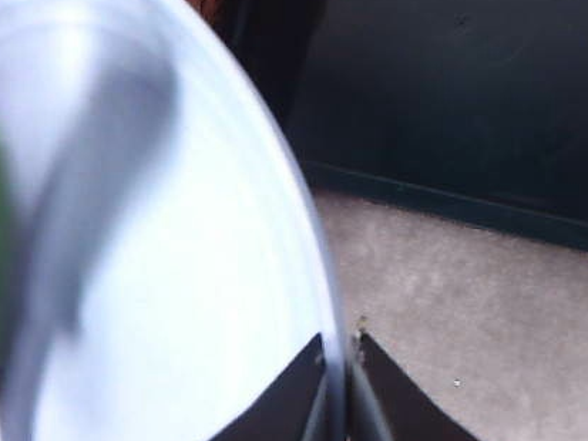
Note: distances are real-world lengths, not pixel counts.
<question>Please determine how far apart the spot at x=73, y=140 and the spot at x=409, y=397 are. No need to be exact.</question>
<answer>11 cm.</answer>
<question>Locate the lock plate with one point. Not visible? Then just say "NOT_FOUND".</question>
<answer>NOT_FOUND</answer>
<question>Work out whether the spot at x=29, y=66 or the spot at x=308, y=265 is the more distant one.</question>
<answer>The spot at x=29, y=66.</answer>
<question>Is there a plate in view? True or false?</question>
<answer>True.</answer>
